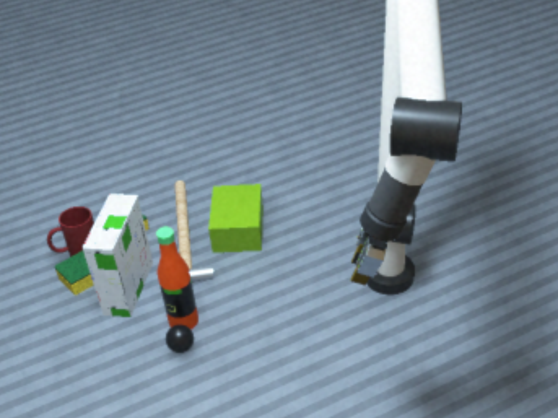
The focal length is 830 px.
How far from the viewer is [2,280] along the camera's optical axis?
1769 mm

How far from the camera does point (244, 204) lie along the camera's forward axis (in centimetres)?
180.5

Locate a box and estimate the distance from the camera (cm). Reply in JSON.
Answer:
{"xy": [236, 218], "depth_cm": 176.8}

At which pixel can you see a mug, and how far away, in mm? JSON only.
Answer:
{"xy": [74, 230], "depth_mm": 1743}

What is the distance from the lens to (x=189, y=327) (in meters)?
1.62

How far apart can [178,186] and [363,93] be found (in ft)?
1.99

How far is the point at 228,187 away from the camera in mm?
1853

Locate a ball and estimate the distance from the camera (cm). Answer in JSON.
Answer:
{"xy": [179, 339], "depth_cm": 154.1}

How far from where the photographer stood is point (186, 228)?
5.991 feet

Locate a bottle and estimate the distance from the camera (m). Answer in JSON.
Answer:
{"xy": [176, 282], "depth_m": 1.534}

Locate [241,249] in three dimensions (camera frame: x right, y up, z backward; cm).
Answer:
(-8.2, -8.8, -178.5)

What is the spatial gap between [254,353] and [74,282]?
41.4 cm

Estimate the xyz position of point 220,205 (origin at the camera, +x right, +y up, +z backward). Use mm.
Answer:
(-128, 6, -1806)

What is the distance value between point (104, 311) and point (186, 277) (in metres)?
0.22

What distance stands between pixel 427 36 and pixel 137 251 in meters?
0.79

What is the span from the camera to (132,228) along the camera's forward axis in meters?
1.65

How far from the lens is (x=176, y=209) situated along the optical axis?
74.50 inches

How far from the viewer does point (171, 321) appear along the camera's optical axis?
1607 millimetres
